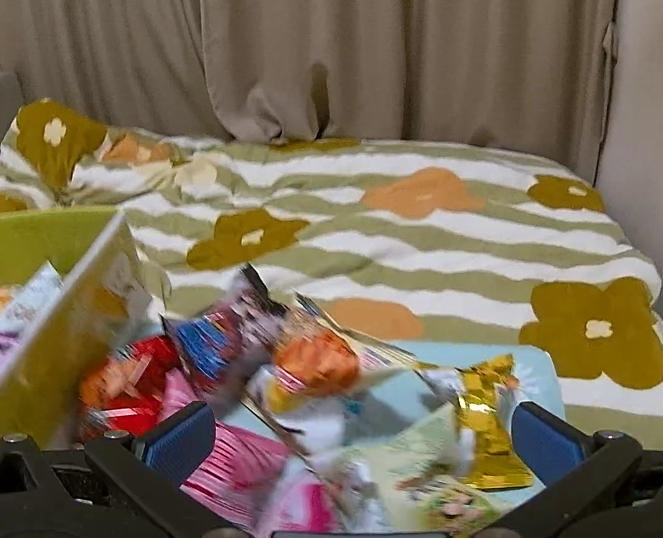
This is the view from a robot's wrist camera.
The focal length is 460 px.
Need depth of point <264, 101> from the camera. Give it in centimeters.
137.0 cm
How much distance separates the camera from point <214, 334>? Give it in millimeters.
368 mm
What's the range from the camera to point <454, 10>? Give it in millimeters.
1180 mm
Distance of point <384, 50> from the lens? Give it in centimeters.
126.6 cm
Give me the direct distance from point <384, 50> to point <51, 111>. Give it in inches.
39.4 in
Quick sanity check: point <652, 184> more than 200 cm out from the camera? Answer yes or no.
no
